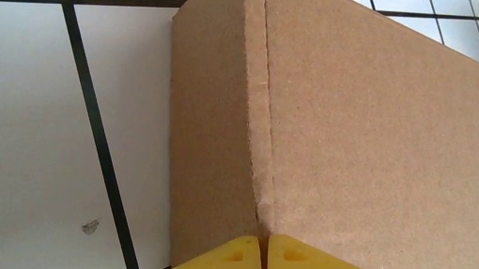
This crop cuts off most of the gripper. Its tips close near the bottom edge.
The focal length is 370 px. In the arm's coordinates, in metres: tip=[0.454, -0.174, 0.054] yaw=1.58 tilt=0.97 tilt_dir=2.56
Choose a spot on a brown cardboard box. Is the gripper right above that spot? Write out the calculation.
Brown cardboard box: at (331, 128)
Where the gripper would land: (183, 251)
Gap right in the image: about 0.032 m
Gap up in the image: about 0.040 m
Image right, in the arm's axes = (cos(yaw), sin(yaw)) = (cos(1.58), sin(1.58)) = (-0.009, 1.000)
Image up, in the arm's axes = (-sin(yaw), cos(yaw)) = (-1.000, -0.009)
Move = gap right * image right + gap up * image up = 0.032 * (-0.009, 1.000) + 0.040 * (-1.000, -0.009) = (-0.040, 0.032) m
Target = tip + move = (0.454, -0.174) + (-0.040, 0.032) = (0.414, -0.142) m
Length of the move = sqrt((-0.040)^2 + 0.032^2) = 0.051 m
Lined up (within 0.02 m)? 0.051 >= 0.02, so no
